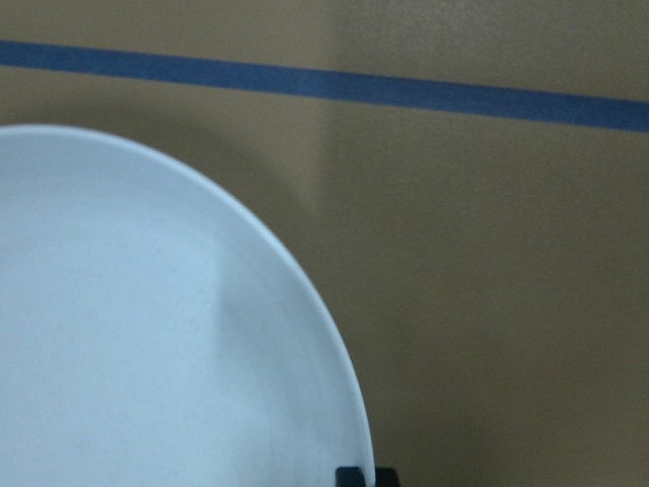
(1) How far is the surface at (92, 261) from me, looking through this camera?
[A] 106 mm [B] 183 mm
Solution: B
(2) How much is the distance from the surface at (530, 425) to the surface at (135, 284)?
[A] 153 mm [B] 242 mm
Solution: A
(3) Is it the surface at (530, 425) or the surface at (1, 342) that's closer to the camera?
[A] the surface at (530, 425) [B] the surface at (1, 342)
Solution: A
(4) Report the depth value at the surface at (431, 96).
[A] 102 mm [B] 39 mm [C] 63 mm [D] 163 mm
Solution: D
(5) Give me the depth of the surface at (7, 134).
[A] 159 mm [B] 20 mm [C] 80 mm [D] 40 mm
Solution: A
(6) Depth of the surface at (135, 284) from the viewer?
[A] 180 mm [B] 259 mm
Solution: A
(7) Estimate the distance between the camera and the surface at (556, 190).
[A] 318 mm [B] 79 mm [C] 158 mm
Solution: C
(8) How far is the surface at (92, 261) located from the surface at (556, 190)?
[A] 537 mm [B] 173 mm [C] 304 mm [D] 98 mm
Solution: B
